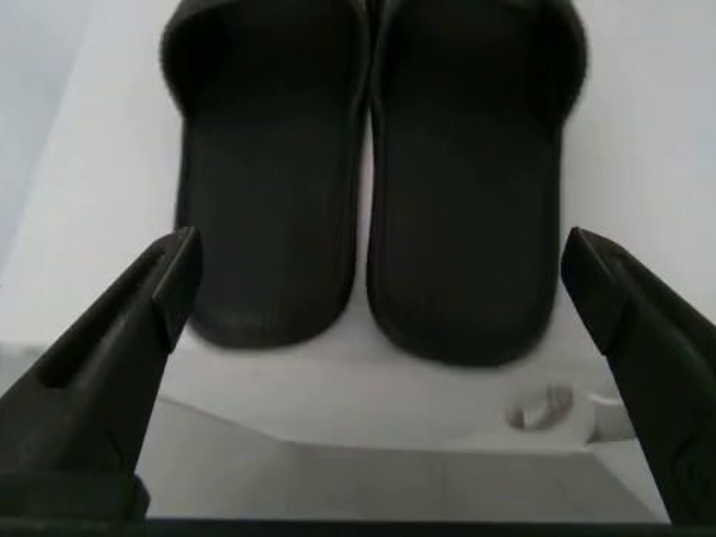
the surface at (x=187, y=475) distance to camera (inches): 36.2
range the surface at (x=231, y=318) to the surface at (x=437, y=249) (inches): 3.0
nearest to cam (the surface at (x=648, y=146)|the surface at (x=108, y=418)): surface at (x=108, y=418)
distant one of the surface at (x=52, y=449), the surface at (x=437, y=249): surface at (x=437, y=249)
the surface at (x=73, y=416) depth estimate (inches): 2.8
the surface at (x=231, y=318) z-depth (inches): 6.7
